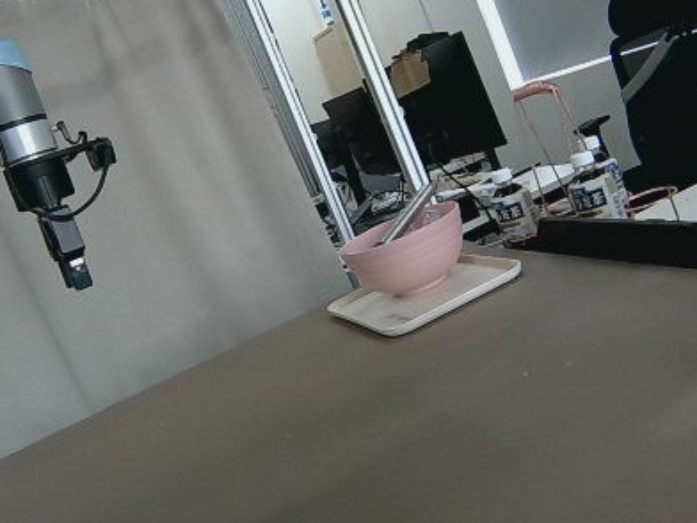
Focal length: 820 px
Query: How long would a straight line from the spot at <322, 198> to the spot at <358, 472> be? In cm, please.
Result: 138.8 cm
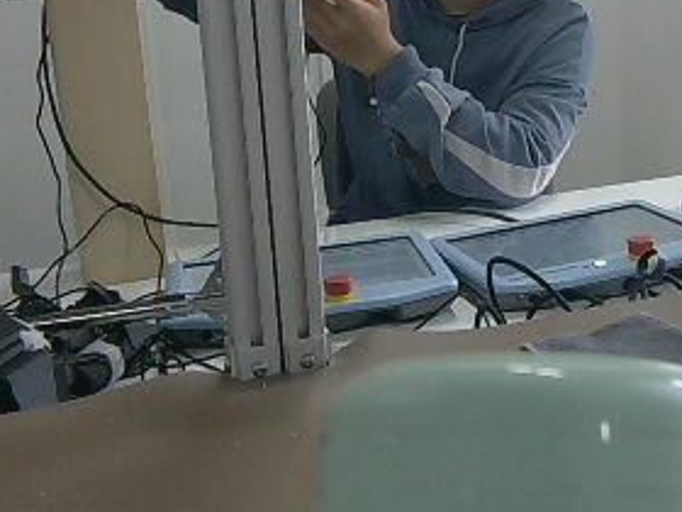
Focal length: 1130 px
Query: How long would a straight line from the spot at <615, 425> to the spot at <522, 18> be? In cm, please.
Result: 145.4 cm
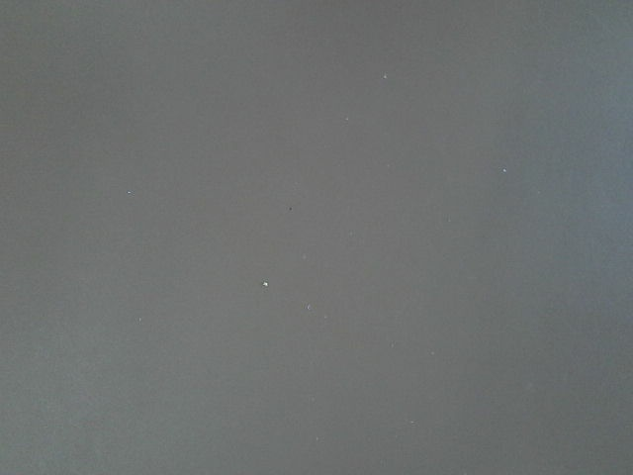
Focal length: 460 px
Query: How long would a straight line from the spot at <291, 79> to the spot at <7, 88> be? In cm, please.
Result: 21.6 cm
